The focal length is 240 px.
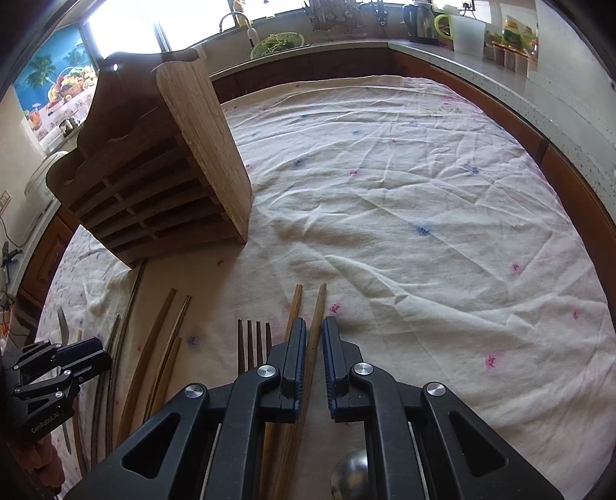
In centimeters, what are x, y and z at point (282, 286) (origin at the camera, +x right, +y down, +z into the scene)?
(-1.9, 1.4, 14.7)

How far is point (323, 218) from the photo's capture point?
0.561ft

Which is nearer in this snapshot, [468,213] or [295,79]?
[468,213]

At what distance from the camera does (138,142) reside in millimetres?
93

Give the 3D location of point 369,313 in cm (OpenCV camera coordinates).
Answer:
(3.1, 2.7, 12.6)

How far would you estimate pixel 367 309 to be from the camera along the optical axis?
0.420ft

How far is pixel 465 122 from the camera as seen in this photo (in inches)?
8.70

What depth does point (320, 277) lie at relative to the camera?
0.477ft

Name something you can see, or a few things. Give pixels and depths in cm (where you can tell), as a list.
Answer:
- fork (258,344): 13.0 cm
- kitchen counter (481,58)
- spoon (350,473)

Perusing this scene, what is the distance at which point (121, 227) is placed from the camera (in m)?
0.145

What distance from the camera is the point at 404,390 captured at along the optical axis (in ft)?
0.228

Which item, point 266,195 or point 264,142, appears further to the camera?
point 264,142

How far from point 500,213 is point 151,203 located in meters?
0.260

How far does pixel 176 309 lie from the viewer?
0.153 metres

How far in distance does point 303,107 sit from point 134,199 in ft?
0.943

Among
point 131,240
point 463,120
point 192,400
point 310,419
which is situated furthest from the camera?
point 463,120

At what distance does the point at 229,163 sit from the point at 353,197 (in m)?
0.098

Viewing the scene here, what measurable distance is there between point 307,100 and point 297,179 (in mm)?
217
